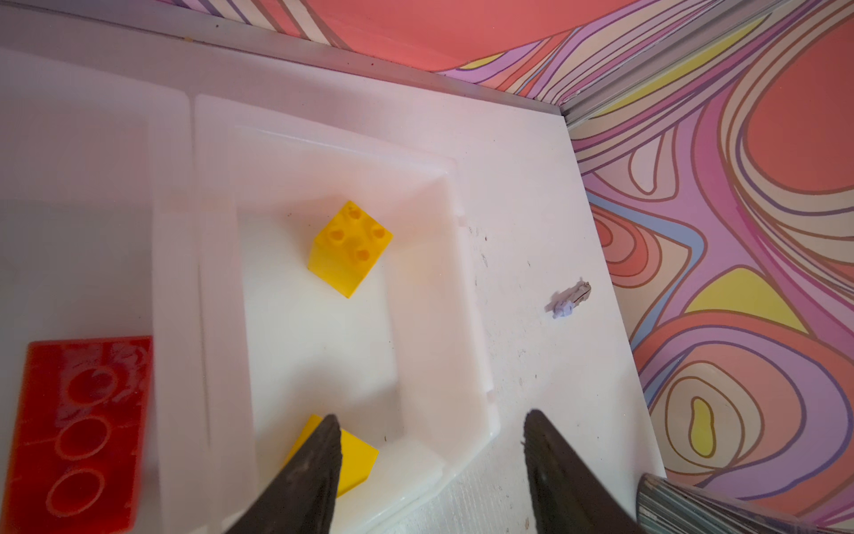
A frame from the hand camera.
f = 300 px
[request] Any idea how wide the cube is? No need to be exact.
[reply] Probably around 3 cm.
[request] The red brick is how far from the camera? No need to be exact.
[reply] The depth is 10 cm.
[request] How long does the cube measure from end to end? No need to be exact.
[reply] Maybe 5 cm.
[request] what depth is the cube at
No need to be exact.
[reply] I'd say 16 cm.
